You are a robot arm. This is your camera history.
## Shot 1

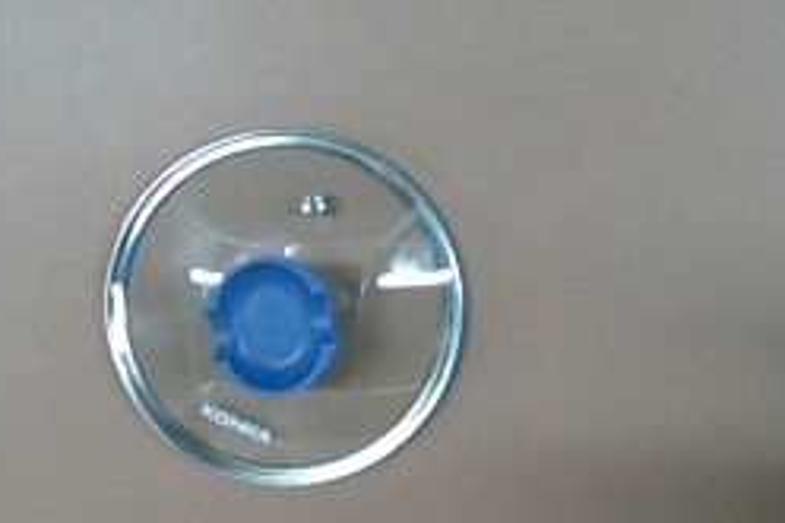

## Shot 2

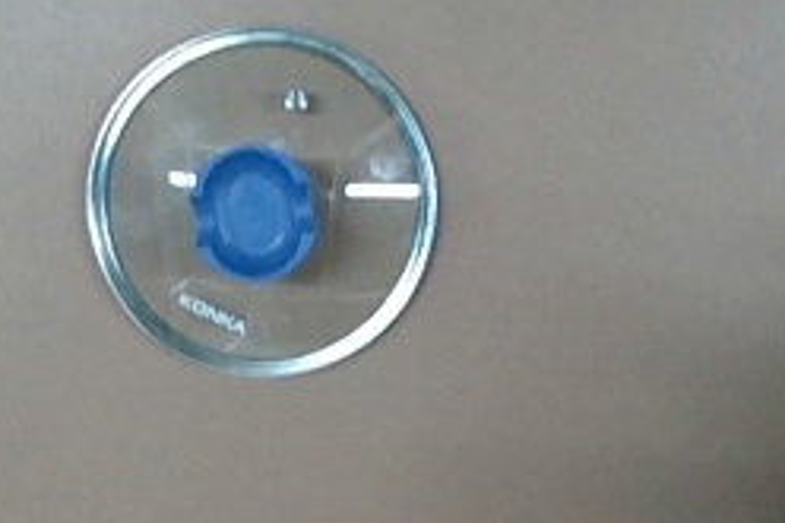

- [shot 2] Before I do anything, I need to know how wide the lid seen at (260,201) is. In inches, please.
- 6.8 inches
